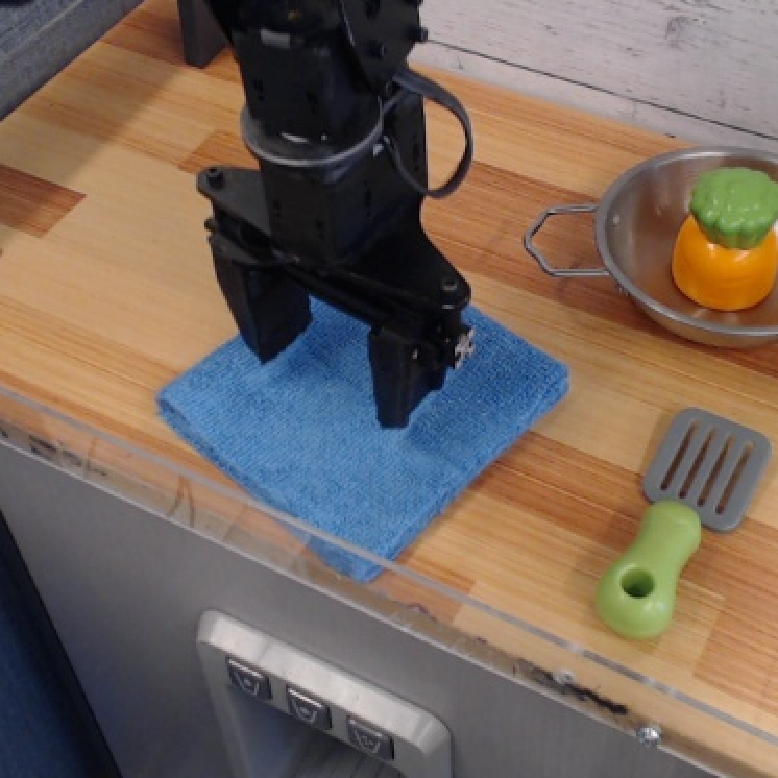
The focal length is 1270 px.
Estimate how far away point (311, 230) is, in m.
0.370
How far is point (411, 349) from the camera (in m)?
0.377
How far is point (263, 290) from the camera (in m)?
0.419
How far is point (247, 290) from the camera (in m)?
0.411
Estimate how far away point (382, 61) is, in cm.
33.7
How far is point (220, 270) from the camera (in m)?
0.412
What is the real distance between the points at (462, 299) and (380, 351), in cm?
3.5
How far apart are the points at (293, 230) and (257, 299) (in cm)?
5.0
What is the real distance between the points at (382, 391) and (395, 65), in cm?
10.7
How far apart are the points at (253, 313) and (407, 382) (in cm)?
6.5
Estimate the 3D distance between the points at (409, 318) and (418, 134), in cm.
5.5
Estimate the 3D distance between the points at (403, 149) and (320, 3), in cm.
6.0
